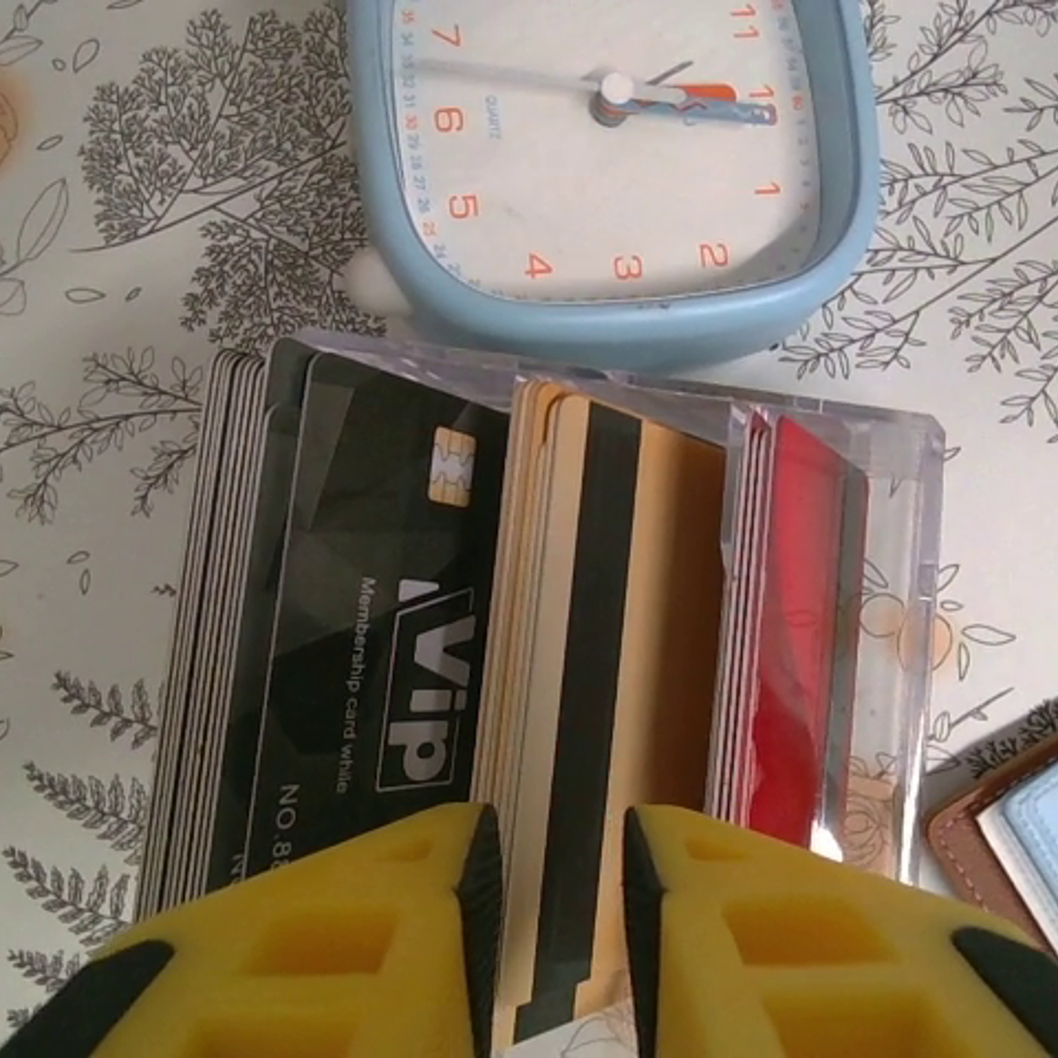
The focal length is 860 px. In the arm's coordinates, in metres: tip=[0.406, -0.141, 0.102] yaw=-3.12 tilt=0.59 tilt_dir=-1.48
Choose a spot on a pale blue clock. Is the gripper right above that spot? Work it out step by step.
Pale blue clock: at (609, 181)
Going straight down, the gripper lands at: (569, 801)
Gap right in the image ~ 0.009 m
Gap up in the image ~ 0.104 m
Image right, in the arm's axes = (cos(yaw), sin(yaw)) = (cos(-3.12), sin(-3.12)) = (-1.000, -0.022)
Image up, in the arm's axes = (-sin(yaw), cos(yaw)) = (0.022, -1.000)
Move = gap right * image right + gap up * image up = 0.009 * (-1.000, -0.022) + 0.104 * (0.022, -1.000) = (-0.007, -0.104) m
Target = tip + move = (0.406, -0.141) + (-0.007, -0.104) = (0.399, -0.245) m
Length of the move = sqrt((-0.007)**2 + (-0.104)**2) = 0.104 m
Lined up (within 0.02 m)? 0.104 >= 0.02, so no
